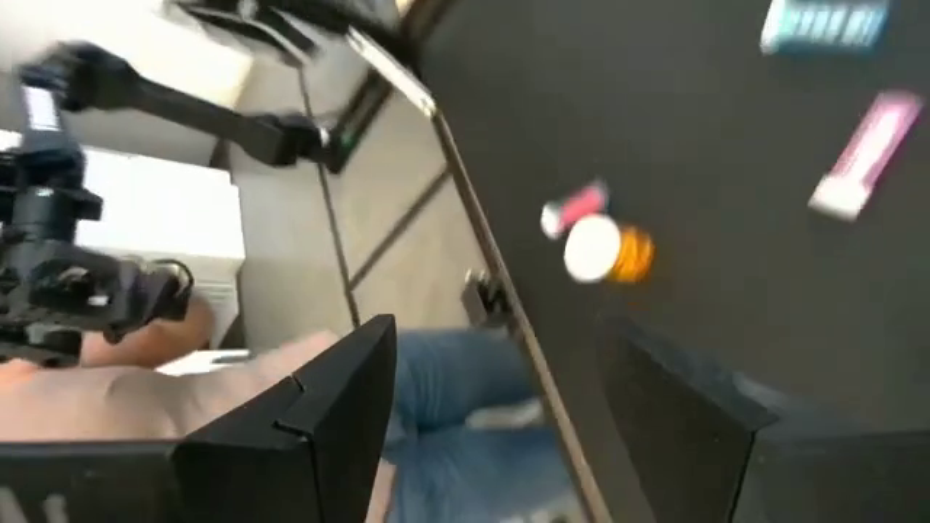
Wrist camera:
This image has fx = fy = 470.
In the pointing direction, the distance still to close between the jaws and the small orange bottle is 248 mm.
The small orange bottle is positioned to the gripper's right.
